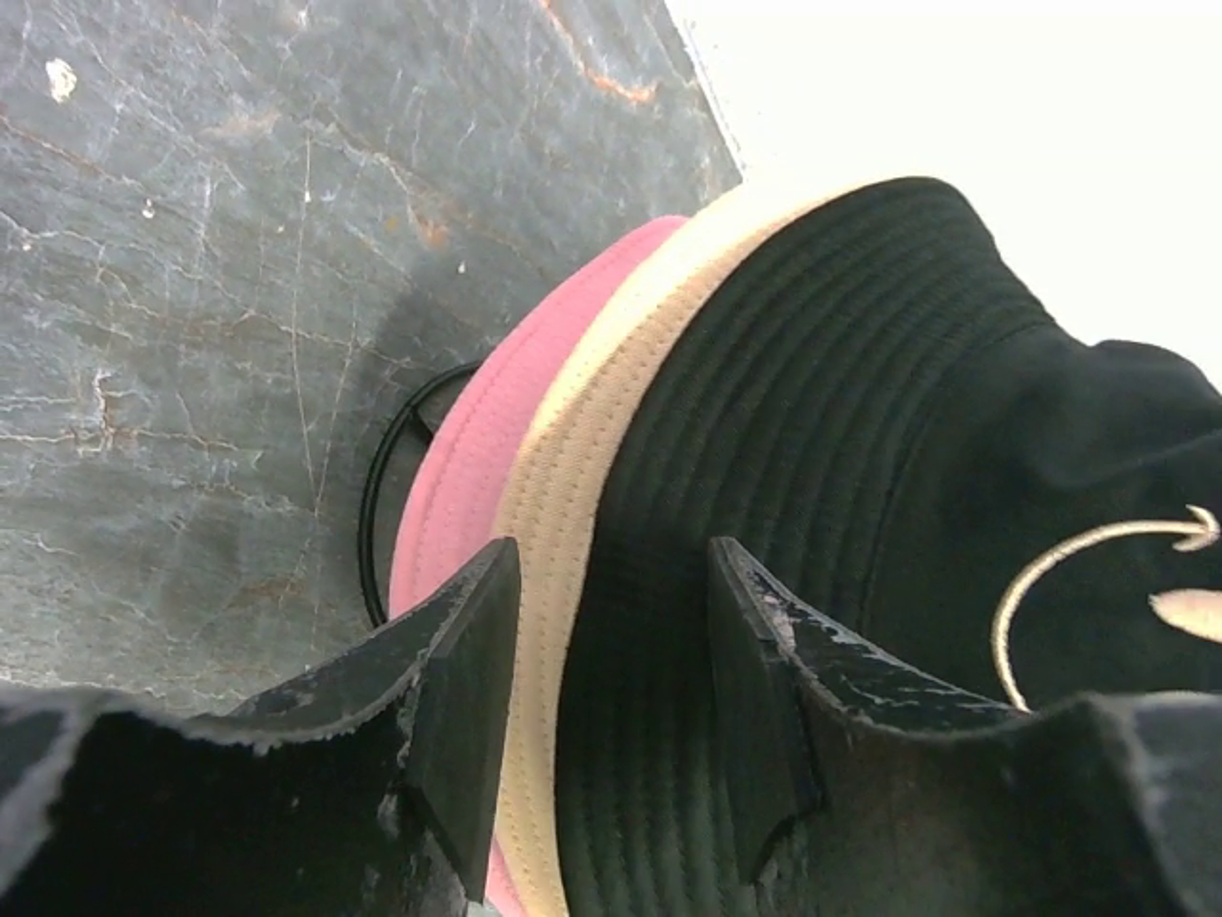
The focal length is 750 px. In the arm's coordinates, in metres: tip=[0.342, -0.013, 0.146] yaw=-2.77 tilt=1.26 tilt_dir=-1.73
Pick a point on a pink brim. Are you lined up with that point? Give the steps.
Pink brim: pixel (464, 469)
Where the gripper would land if lowered straight down: (602, 553)
Error right in the picture ≈ 0.002 m
Error up in the picture ≈ 0.019 m
Picture right, in the arm's axes = (cos(yaw), sin(yaw)) = (cos(-2.77), sin(-2.77)) = (-0.932, -0.363)
Picture up, in the arm's axes = (-sin(yaw), cos(yaw)) = (0.363, -0.932)
Move = error right × picture right + error up × picture up = 0.002 × (-0.932, -0.363) + 0.019 × (0.363, -0.932) = (0.005, -0.018) m
Target = tip + move = (0.342, -0.013) + (0.005, -0.018) = (0.347, -0.031) m
Distance to move = √(0.005² + (-0.018)²) = 0.019 m
Lined up (within 0.02 m)? 0.019 < 0.02, so yes
